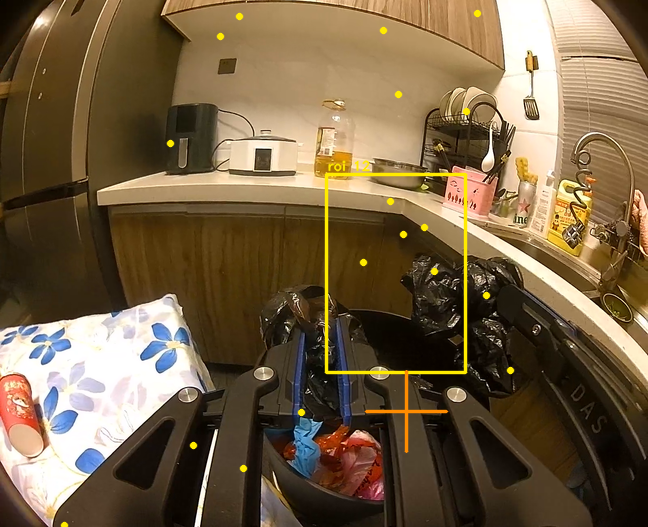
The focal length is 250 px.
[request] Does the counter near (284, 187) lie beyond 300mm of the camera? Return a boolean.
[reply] true
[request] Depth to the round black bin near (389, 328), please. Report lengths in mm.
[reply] 296mm
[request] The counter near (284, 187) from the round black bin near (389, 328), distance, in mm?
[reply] 478mm
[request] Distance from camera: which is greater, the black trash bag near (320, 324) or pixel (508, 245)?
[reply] pixel (508, 245)
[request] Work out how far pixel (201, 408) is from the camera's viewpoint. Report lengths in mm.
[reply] 59mm
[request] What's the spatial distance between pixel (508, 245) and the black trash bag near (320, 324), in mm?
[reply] 448mm
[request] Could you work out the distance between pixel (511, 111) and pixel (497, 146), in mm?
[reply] 213mm
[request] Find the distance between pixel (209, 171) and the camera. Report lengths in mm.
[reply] 912mm
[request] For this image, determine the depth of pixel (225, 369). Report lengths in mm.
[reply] 902mm
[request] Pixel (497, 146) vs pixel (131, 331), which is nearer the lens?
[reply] pixel (131, 331)
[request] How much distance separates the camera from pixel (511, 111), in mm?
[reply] 708mm
